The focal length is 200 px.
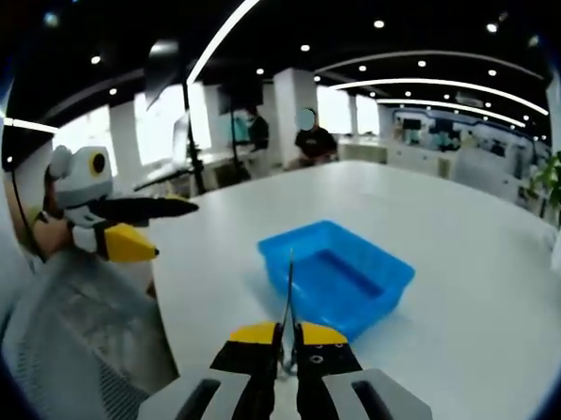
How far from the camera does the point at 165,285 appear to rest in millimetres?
269

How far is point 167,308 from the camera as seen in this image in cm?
22.2

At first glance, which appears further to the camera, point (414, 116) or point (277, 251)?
point (414, 116)

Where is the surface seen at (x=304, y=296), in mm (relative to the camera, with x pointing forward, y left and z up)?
(178, -23, -83)

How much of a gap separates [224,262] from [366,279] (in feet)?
0.752

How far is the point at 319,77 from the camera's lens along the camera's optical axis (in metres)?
4.078

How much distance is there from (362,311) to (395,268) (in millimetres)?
87

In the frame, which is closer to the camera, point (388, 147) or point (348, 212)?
point (348, 212)

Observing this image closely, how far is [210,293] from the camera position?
252mm

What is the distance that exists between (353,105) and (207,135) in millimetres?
4114

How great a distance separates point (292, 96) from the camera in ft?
11.174

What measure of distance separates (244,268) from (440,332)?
295mm

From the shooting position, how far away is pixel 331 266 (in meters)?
0.282

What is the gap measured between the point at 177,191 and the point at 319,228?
2198mm

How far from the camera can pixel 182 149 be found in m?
0.790

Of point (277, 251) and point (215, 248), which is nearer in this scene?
point (277, 251)

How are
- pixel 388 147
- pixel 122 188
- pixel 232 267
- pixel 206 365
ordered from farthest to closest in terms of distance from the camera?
pixel 122 188
pixel 388 147
pixel 232 267
pixel 206 365

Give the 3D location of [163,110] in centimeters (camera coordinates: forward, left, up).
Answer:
(313.6, 233.7, 204.7)

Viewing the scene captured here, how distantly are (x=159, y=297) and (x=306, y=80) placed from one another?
14.053 feet

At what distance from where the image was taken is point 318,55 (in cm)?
291.1

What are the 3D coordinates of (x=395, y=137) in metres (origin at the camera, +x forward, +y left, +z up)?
(4.493, -3.070, 2.026)

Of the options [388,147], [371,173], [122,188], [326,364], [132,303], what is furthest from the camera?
[122,188]

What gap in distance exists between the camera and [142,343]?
0.516 feet
